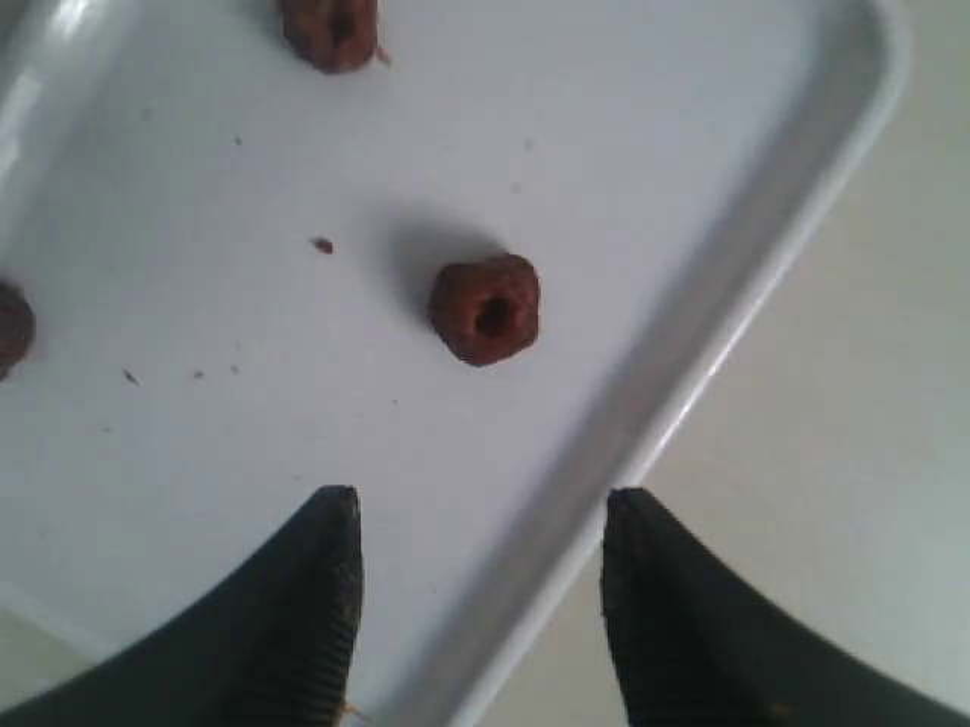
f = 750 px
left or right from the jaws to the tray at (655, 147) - right
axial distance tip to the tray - 10 centimetres
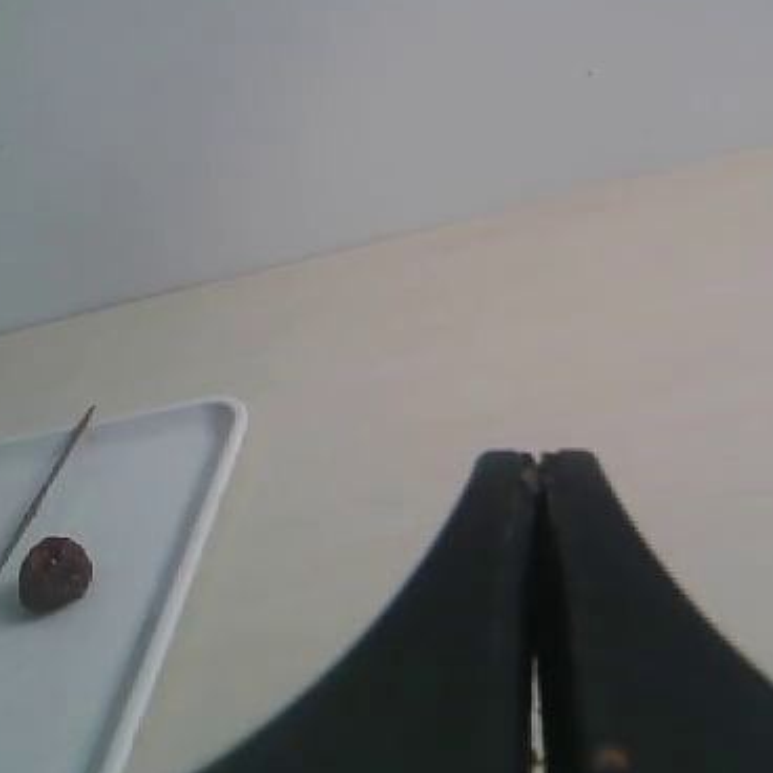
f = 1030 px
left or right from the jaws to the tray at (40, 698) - left
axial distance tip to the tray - 21 centimetres
